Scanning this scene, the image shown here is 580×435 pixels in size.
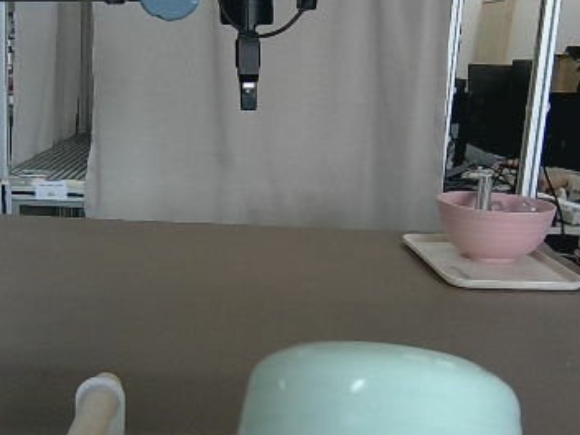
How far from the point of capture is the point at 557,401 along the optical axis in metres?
0.75

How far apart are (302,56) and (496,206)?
31.91 inches

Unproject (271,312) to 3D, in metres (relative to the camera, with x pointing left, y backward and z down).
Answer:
(0.024, -0.961, 0.120)

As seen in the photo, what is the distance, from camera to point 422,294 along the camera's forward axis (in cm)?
108.1

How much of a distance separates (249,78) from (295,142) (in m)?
1.00

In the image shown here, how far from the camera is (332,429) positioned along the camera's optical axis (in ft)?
0.40

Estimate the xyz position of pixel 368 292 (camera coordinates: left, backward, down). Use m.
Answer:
(-0.110, -1.066, 0.105)

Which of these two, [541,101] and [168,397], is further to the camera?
[541,101]

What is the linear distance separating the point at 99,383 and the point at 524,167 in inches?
49.97

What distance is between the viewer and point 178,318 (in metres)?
0.92

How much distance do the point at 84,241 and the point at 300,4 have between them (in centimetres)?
52.7

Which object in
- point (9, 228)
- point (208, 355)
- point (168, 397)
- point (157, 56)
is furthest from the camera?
point (157, 56)

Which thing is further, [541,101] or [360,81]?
[360,81]

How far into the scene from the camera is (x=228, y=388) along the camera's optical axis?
73.4 centimetres

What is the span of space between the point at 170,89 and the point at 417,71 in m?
0.65

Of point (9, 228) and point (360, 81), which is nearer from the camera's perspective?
point (9, 228)

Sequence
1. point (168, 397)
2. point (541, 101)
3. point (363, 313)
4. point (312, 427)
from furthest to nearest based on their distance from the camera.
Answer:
point (541, 101) → point (363, 313) → point (168, 397) → point (312, 427)

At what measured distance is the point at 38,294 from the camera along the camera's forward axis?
0.98 m

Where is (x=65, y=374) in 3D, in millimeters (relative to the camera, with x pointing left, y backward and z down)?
(219, -741, 154)

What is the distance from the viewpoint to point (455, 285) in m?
1.13

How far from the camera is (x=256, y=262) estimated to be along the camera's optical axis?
3.900 ft

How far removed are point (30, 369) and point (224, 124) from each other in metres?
1.32

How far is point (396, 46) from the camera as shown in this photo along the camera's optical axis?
6.541ft
